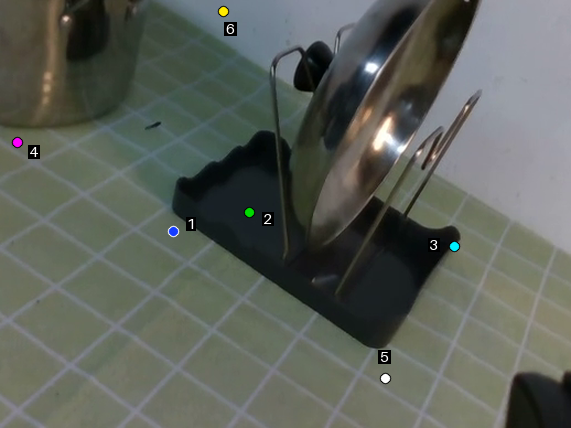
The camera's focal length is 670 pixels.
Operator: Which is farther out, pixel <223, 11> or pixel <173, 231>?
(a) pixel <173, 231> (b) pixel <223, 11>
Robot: b
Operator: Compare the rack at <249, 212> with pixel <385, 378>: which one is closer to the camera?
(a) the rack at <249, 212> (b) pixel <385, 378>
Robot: b
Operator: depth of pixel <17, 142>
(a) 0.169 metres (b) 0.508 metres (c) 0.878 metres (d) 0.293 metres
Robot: b
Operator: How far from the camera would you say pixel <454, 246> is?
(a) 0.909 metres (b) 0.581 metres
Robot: b
